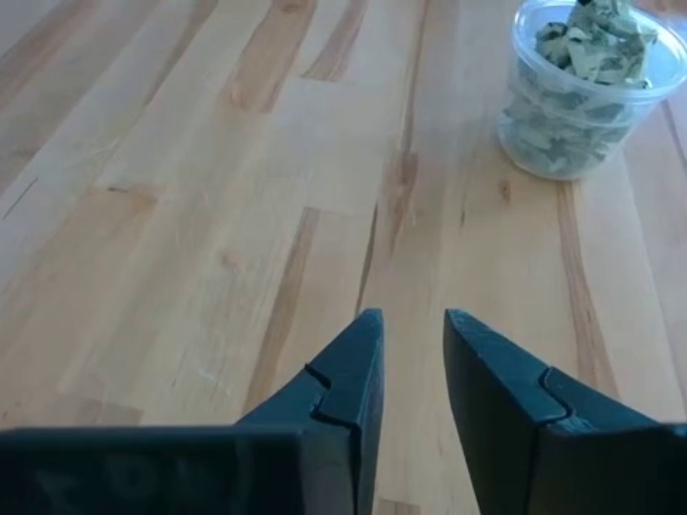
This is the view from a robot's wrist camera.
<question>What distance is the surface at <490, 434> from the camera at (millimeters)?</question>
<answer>75 millimeters</answer>
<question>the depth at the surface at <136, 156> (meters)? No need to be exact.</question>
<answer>0.31 meters</answer>
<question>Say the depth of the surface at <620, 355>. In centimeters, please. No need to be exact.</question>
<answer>24 centimeters</answer>
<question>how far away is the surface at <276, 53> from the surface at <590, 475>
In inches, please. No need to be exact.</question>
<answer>15 inches</answer>
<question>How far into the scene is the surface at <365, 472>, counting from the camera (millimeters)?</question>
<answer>74 millimeters</answer>
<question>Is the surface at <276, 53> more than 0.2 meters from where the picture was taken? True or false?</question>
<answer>True</answer>
